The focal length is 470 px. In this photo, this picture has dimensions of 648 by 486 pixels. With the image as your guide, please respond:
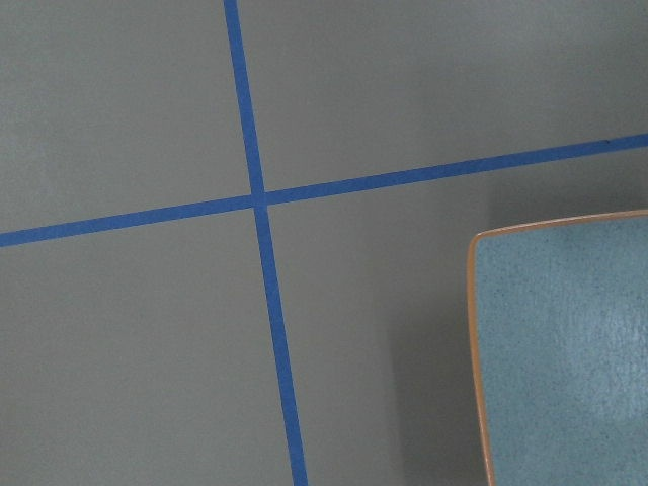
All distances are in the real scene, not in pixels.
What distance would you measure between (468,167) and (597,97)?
0.118 m

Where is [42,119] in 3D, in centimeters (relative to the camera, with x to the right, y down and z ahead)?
(-21.6, -9.6, 35.8)

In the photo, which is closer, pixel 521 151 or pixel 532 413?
pixel 532 413

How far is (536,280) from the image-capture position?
0.979 feet

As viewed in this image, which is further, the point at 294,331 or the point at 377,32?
the point at 377,32

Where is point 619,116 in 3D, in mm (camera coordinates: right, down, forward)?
(229, -100, 364)

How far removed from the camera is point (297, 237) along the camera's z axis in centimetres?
35.2

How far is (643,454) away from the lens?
11.07 inches

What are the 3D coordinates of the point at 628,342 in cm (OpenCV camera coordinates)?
(19.0, 6.1, 29.2)

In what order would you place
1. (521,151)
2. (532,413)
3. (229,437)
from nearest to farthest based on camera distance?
(532,413)
(229,437)
(521,151)

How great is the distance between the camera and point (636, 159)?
1.182 ft

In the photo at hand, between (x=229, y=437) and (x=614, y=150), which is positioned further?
(x=614, y=150)

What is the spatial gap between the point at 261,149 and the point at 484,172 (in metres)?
0.171

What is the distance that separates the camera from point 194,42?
1.202 ft

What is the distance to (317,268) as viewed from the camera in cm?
35.0

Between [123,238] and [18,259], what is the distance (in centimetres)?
7.8

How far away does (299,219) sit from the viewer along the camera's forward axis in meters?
0.353

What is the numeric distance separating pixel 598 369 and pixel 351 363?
6.26 inches

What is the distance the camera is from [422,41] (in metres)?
0.369

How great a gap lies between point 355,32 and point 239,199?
0.526 feet

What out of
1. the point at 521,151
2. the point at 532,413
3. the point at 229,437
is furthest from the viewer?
the point at 521,151

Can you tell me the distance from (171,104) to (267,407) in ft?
0.783

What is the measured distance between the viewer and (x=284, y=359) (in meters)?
0.344
